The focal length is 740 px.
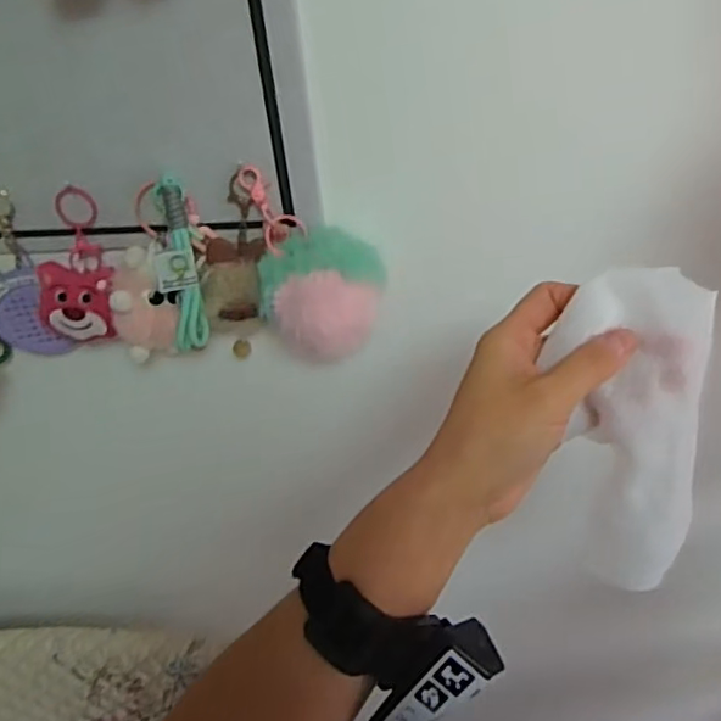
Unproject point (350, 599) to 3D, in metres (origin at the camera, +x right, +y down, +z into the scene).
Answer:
(-0.005, 0.114, 0.352)

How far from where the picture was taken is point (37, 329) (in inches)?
23.76

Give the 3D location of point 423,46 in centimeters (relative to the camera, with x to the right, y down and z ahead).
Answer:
(4.2, -20.9, 49.3)

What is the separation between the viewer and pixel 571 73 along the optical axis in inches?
20.24

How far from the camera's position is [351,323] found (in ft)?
1.76

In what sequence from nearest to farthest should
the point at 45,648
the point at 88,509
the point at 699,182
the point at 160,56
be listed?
1. the point at 160,56
2. the point at 699,182
3. the point at 45,648
4. the point at 88,509

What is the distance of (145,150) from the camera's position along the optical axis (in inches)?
20.49

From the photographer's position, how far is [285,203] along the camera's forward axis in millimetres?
525

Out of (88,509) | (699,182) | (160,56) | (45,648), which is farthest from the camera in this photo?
(88,509)

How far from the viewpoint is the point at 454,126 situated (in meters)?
0.53

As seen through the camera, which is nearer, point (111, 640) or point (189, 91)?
point (189, 91)

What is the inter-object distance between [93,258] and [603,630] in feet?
2.57

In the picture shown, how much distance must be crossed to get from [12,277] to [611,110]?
18.17 inches

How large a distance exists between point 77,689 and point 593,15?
2.627 feet

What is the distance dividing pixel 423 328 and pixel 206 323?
16.7 cm

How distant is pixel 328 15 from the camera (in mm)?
459

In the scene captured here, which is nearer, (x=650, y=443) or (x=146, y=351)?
(x=650, y=443)

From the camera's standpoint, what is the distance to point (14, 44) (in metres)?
0.47

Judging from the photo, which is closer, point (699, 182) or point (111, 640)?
point (699, 182)

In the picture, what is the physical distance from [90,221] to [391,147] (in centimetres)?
22.5

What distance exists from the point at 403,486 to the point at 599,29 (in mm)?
343

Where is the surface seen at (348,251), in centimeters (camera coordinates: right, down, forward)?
(-0.8, -7.7, 52.6)

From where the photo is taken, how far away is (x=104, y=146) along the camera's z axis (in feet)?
1.69
